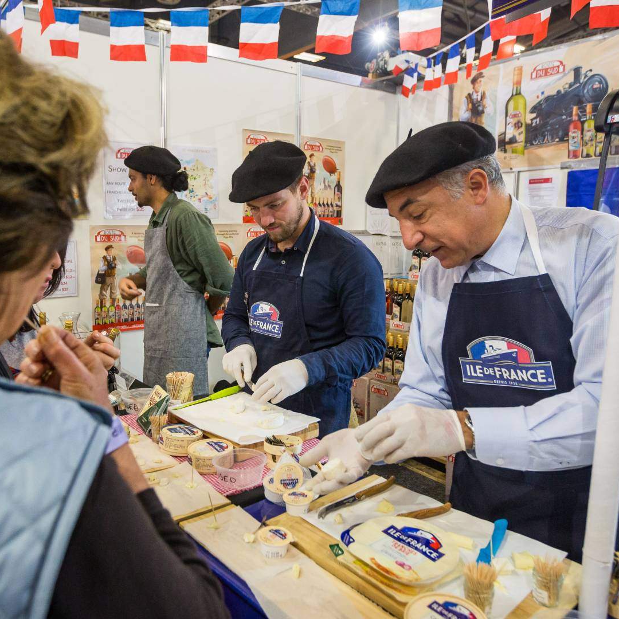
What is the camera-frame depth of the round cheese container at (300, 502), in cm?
146.4
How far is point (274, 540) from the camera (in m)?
1.299
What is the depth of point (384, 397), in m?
5.035
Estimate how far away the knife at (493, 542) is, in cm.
130.1
